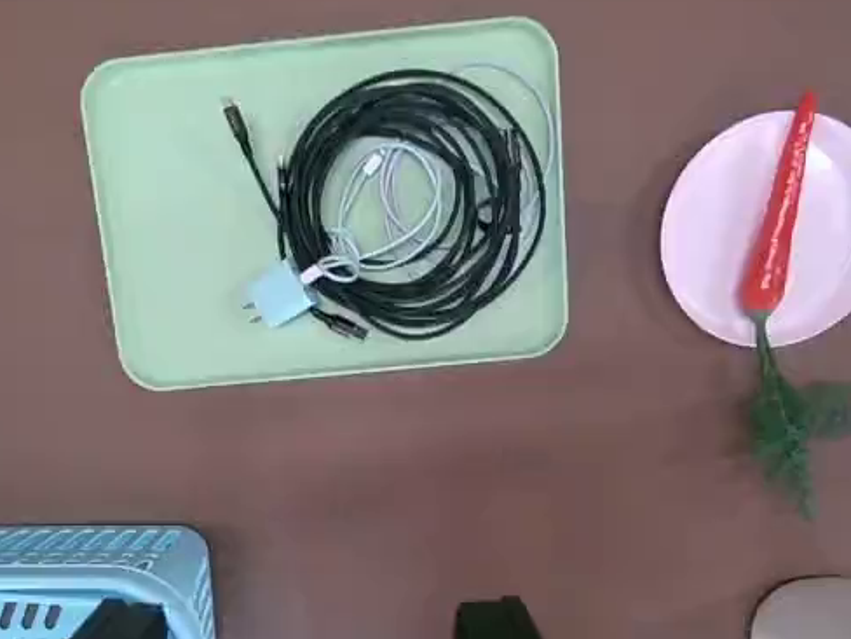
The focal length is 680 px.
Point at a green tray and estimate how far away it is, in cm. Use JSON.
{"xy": [187, 231], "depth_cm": 55.8}
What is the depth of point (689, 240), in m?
0.546
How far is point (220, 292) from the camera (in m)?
0.567
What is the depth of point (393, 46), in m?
0.529
